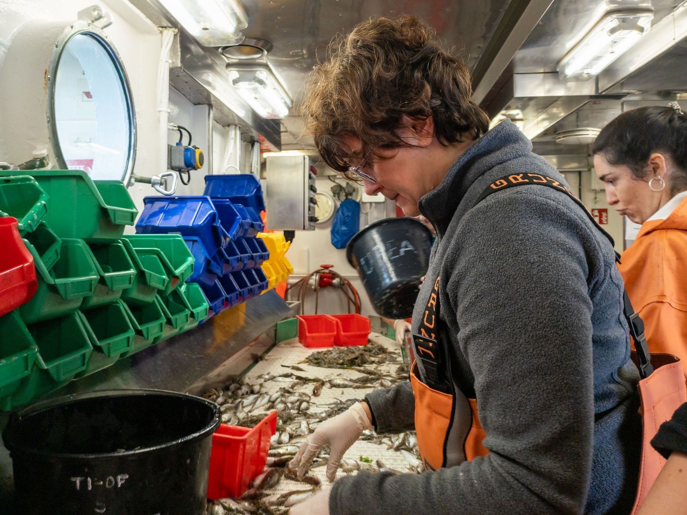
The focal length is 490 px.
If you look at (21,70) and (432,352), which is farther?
(21,70)

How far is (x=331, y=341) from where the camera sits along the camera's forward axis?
4.78 m

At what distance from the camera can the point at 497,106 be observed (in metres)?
5.01

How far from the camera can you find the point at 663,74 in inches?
170

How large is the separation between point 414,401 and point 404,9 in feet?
9.40

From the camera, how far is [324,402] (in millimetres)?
3021

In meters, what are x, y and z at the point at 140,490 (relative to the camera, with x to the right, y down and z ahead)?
(-0.49, 0.56, 1.15)

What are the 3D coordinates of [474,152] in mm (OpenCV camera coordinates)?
(283, -227, 1065)

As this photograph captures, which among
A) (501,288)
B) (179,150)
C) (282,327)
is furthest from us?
(282,327)

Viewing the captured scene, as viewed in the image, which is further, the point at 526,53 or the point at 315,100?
the point at 526,53

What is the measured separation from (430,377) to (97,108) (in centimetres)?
299

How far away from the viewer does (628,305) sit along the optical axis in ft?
3.55

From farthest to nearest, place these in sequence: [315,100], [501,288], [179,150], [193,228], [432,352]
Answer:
[179,150] > [193,228] > [315,100] > [432,352] > [501,288]

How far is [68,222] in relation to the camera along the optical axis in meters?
1.56

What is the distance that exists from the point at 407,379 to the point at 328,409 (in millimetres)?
735

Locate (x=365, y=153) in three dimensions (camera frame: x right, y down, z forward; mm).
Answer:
(55, -256, 1205)

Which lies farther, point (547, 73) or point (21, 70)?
point (547, 73)

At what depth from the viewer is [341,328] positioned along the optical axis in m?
5.00

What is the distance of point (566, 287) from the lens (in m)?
0.77

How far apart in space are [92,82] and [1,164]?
144cm

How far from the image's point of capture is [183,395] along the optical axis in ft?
5.26

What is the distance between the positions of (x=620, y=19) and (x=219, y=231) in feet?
9.50

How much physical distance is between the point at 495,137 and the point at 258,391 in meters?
2.49
